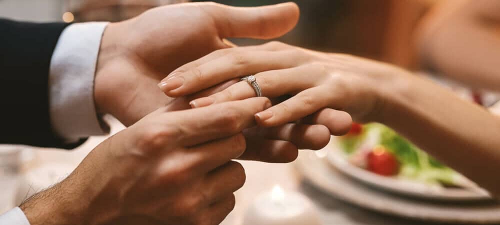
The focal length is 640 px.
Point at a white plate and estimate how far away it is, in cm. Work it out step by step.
Pixel: (402, 183)
Opposite edges: (327, 159), (489, 198)
Size in pixels = √((489 - 327)² + (198 - 159)²) = 167 px
Physical size ≈ 19.0 cm
Depth = focal length × physical size / size in pixels = 640 × 19.0 / 167 = 72.8 cm
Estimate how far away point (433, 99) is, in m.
0.692
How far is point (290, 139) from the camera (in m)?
0.576
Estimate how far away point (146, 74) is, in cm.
68.2
